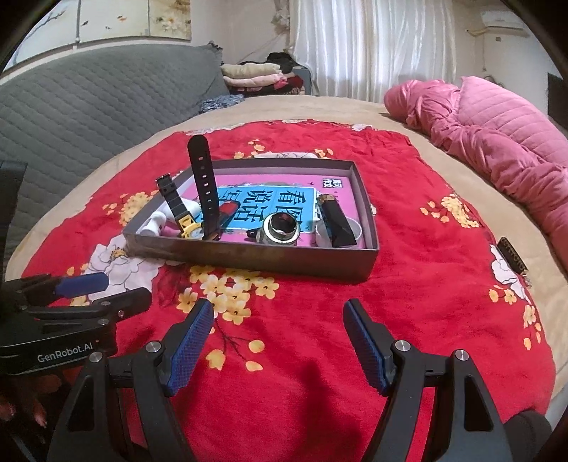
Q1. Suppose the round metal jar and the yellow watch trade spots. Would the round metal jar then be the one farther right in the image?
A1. no

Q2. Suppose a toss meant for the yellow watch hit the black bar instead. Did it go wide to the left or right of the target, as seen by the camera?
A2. right

